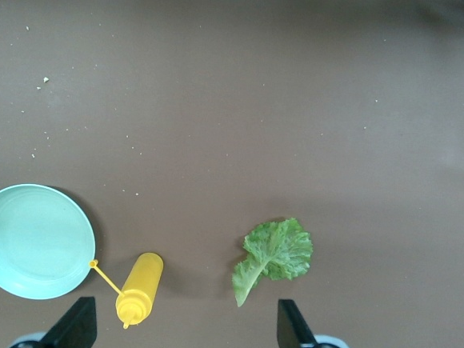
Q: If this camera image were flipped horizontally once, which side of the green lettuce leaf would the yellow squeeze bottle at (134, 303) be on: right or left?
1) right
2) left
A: 1
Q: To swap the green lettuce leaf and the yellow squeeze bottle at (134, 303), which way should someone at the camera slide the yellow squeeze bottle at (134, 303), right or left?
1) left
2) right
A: 2
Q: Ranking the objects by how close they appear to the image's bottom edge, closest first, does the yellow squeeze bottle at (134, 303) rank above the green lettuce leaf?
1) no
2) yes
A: 2
